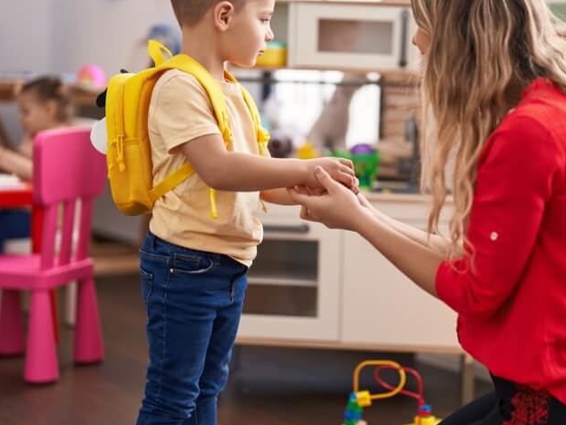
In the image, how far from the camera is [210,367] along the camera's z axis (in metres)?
2.04

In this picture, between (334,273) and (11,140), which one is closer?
(334,273)

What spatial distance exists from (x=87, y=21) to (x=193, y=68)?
4.40m

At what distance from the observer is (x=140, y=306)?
173 inches

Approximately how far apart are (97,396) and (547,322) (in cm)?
200

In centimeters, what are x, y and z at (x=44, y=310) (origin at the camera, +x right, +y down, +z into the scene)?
(-74, 30, 327)

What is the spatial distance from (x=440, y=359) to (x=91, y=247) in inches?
91.9

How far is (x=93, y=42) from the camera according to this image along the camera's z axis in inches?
235

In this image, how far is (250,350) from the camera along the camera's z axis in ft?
12.4

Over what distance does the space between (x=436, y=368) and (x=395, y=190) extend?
0.74m

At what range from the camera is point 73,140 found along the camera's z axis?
3386mm

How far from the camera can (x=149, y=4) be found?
5.40 meters

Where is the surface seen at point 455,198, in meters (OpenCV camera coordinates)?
(0.25, -0.02, 1.47)

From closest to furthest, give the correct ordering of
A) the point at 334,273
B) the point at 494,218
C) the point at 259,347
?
1. the point at 494,218
2. the point at 334,273
3. the point at 259,347

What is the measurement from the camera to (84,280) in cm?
350

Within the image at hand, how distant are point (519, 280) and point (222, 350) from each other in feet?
2.54

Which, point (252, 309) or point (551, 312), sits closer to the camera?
point (551, 312)

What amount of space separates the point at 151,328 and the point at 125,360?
65.9 inches

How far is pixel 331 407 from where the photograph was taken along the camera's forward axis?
3.10 m

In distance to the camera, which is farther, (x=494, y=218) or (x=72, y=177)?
(x=72, y=177)

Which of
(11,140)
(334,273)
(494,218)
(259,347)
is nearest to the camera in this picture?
(494,218)

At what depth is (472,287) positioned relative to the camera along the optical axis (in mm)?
1412

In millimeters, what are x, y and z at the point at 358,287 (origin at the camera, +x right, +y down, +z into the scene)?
(233, 230, 3169)
